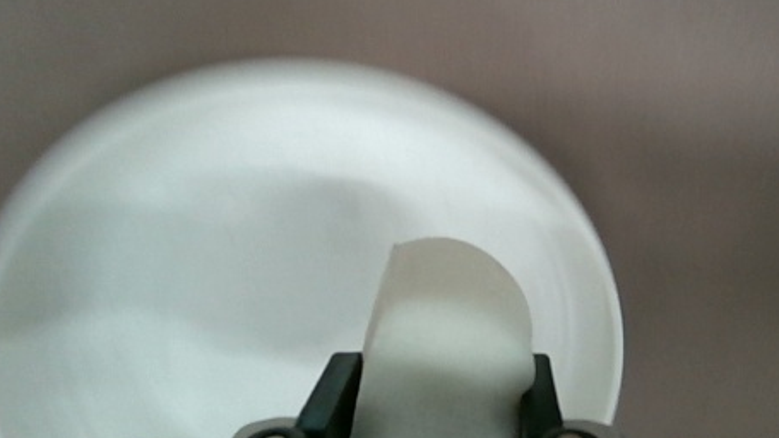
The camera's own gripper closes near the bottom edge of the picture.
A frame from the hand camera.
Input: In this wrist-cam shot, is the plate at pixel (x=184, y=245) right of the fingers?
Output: nope
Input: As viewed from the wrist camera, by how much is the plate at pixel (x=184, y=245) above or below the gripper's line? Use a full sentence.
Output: In the gripper frame, the vertical correction needed to align with the plate at pixel (x=184, y=245) is 34 mm up.
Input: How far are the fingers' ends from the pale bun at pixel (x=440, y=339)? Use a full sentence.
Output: The distance separating the pale bun at pixel (x=440, y=339) from the fingertips is 41 mm.
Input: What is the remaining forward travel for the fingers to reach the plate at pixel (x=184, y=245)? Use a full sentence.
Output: Moving straight along its axis, the tool tip reaches the level of the plate at pixel (x=184, y=245) after 46 mm.
